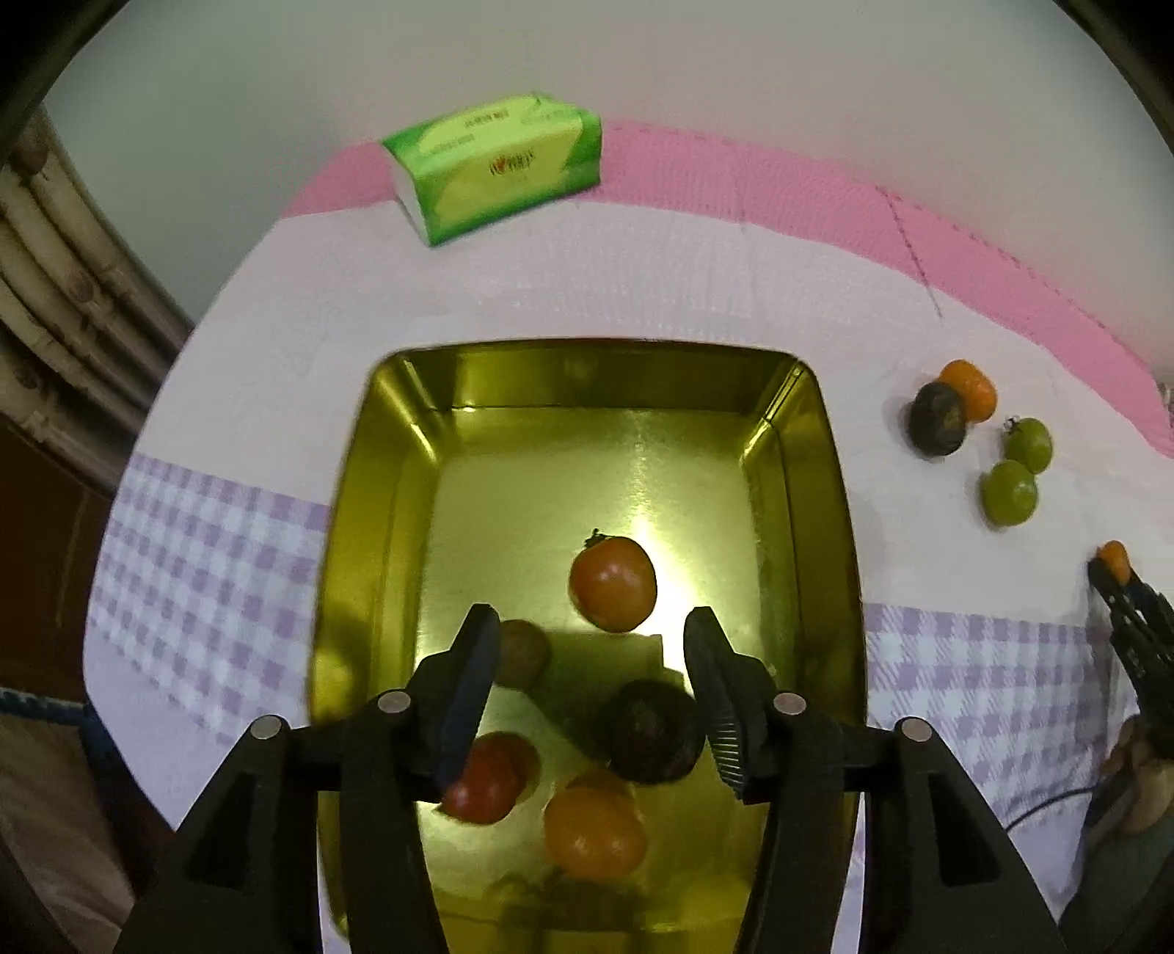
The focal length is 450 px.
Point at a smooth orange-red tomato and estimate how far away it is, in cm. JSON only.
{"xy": [613, 583], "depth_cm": 14.7}
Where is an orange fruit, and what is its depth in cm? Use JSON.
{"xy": [594, 834], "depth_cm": 11.6}
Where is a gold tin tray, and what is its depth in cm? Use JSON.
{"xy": [829, 529], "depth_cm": 14.4}
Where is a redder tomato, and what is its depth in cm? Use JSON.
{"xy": [487, 781], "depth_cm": 12.6}
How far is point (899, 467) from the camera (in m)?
0.192
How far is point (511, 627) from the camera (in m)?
0.152
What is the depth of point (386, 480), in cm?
17.2
